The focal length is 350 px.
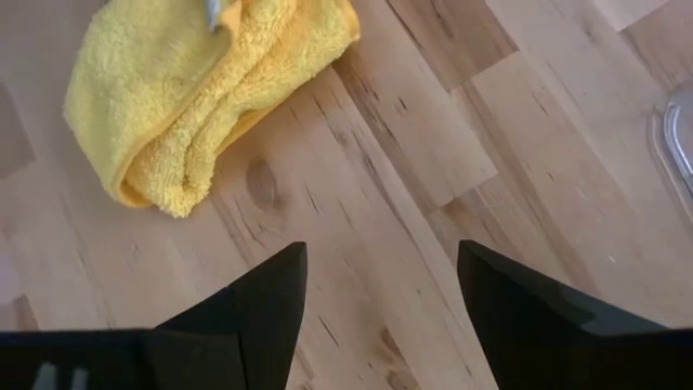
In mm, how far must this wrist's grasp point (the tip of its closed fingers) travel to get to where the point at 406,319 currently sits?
80

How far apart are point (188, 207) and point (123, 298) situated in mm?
65

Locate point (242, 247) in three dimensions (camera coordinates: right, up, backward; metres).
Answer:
(-0.060, -0.027, -0.189)

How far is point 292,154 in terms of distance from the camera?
0.191 m

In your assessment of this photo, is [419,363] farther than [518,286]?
Yes

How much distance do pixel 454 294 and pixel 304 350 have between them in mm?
81

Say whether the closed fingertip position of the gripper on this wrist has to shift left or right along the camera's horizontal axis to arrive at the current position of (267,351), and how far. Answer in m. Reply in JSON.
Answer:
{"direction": "left", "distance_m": 0.028}

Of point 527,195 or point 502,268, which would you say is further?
point 527,195

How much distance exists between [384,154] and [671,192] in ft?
0.456

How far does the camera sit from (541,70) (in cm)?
18.0

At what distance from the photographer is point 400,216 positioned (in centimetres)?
18.1

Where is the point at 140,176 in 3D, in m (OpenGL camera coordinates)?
(-0.110, 0.011, -0.179)

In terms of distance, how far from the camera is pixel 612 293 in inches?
6.50

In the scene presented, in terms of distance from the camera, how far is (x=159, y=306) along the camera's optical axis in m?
0.191

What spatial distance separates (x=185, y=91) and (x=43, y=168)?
0.395ft

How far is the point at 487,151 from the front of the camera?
7.05 inches

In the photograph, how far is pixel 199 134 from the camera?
0.585ft

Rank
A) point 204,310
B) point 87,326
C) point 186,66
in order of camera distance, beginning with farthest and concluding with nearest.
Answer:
point 87,326
point 186,66
point 204,310

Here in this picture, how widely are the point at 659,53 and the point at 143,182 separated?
0.270 metres

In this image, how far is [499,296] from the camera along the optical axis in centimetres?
8.0

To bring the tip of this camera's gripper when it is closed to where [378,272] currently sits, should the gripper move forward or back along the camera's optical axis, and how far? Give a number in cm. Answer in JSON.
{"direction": "forward", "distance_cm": 7.0}

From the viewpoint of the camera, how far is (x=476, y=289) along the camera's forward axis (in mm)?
91

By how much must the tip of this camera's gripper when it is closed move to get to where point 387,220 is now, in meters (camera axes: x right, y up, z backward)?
(0.007, 0.006, -0.072)

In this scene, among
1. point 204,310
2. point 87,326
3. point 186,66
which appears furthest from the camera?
point 87,326

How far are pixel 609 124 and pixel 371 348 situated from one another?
0.163 m

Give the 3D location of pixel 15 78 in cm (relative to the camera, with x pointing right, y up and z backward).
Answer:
(-21.3, 7.4, -21.9)
